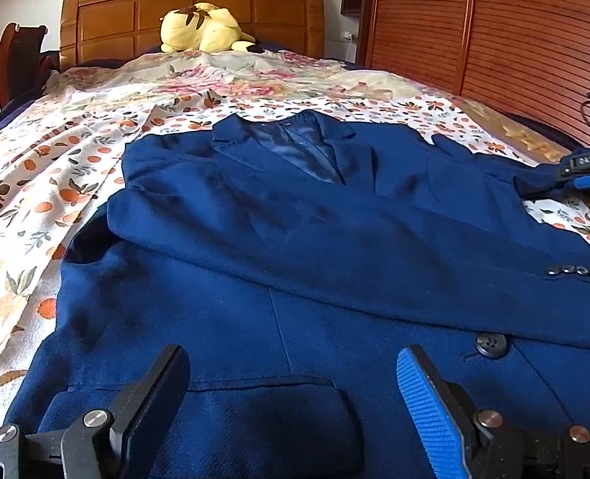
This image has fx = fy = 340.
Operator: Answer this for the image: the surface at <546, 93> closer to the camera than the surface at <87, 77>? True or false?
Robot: true
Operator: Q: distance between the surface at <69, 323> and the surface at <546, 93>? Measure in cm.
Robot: 110.8 centimeters
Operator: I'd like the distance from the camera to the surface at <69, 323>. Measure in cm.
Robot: 14.5 centimeters
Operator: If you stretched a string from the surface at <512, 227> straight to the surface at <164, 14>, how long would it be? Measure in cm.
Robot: 179.8 centimeters
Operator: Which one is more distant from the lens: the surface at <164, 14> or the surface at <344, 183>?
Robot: the surface at <164, 14>
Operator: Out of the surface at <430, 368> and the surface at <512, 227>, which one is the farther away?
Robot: the surface at <512, 227>
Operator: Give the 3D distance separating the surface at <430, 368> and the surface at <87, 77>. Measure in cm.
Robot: 156.1 centimeters
